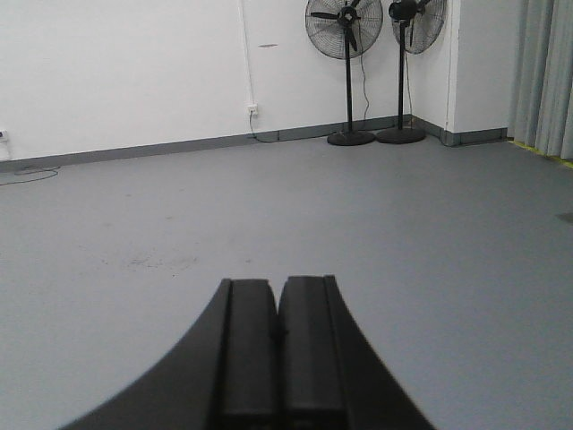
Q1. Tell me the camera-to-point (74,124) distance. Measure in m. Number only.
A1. 3.60

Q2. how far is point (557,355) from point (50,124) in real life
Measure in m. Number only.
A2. 3.63

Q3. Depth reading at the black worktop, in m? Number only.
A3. black worktop not visible

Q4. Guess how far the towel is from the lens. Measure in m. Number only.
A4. not found

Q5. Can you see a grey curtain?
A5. yep

